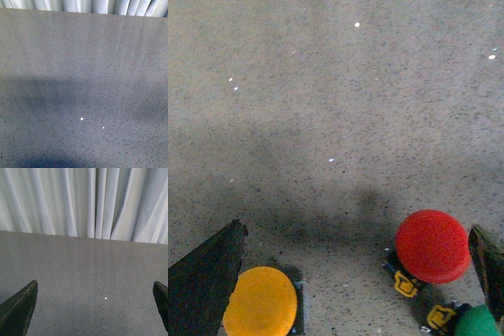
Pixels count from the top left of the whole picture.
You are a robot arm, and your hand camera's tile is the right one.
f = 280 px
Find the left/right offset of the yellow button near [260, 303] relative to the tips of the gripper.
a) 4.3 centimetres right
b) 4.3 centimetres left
b

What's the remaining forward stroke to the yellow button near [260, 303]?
0.8 centimetres

